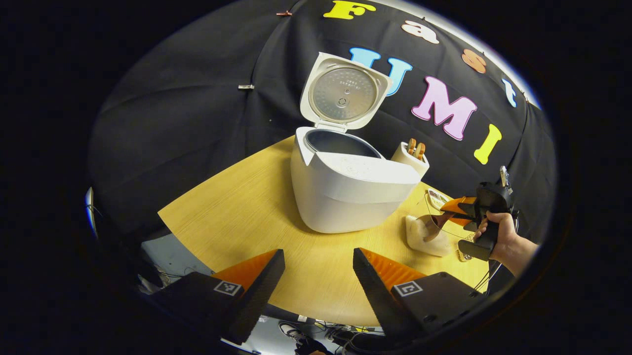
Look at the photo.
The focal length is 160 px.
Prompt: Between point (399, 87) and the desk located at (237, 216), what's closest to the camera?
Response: That's the desk located at (237, 216).

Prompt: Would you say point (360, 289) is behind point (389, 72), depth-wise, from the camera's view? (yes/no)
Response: No

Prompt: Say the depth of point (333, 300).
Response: Point (333, 300) sits about 20.0 cm away.

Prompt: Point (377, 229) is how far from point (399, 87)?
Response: Somewhere around 73.5 cm.

